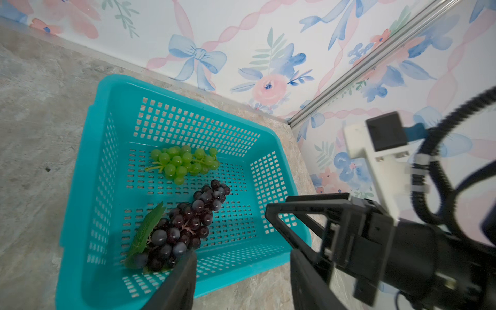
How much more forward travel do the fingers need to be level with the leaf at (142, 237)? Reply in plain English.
Along the gripper's pointing direction, the leaf at (142, 237) lies ahead of the fingertips by 9.7 cm.
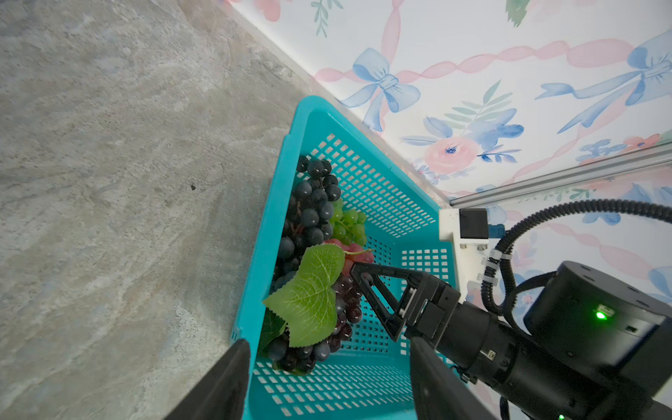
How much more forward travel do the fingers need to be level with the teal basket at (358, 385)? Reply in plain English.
Along the gripper's pointing direction, the teal basket at (358, 385) lies ahead of the fingertips by 8.1 cm.
